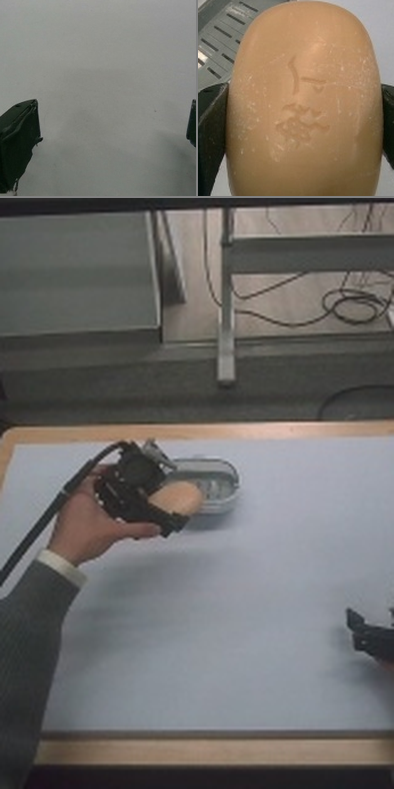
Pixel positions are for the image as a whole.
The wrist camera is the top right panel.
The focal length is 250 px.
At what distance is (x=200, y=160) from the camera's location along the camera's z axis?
0.073m

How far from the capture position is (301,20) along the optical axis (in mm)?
96

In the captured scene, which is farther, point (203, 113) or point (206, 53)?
point (206, 53)

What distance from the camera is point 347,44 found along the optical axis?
9.4 centimetres

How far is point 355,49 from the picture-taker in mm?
95

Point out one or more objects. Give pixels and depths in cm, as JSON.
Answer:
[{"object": "soap dish", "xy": [200, 39], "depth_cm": 21.2}]

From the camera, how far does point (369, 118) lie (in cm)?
8.9

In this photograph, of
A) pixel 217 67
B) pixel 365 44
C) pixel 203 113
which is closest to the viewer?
pixel 203 113

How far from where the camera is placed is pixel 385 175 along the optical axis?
8.15 inches

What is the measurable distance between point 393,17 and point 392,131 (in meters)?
0.190

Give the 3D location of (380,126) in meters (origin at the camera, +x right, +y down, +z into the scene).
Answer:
(0.032, 0.011, 0.095)

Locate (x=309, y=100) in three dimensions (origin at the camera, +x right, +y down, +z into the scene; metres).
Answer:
(0.004, 0.001, 0.083)

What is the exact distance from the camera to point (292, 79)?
8.6cm

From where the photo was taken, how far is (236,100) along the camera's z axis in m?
0.093

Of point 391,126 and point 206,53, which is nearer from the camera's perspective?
point 391,126
